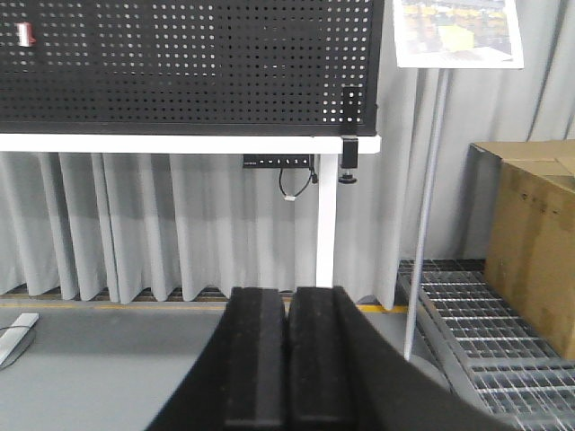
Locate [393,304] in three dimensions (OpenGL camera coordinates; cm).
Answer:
(42.5, -40.9, -177.9)

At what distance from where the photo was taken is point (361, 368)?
0.256ft

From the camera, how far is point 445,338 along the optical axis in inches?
53.96

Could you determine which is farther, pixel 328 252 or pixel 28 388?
pixel 28 388

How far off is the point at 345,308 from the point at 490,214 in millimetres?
1915

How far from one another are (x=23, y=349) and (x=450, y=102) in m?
1.737

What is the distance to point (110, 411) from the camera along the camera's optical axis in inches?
50.96

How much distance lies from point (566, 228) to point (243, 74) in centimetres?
94.5

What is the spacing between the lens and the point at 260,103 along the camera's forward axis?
33.09 inches

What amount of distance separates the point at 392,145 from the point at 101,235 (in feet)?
3.776

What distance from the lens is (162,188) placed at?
64.83 inches

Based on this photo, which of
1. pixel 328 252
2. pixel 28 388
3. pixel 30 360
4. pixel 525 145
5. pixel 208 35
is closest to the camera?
pixel 208 35

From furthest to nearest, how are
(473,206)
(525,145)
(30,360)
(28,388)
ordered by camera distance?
(473,206) > (525,145) > (30,360) > (28,388)

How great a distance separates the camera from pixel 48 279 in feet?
5.952

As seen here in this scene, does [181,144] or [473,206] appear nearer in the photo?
[181,144]

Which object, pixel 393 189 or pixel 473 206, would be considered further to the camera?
pixel 473 206

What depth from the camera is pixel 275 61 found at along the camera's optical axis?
815mm

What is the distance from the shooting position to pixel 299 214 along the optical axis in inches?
65.93

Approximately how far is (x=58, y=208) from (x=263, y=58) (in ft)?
3.899

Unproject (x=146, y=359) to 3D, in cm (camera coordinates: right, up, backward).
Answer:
(-46.7, -52.8, -150.1)

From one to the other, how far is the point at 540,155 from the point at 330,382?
5.524 feet

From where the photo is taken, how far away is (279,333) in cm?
9.4

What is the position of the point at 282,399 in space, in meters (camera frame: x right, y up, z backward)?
(-0.001, -0.033, -0.074)
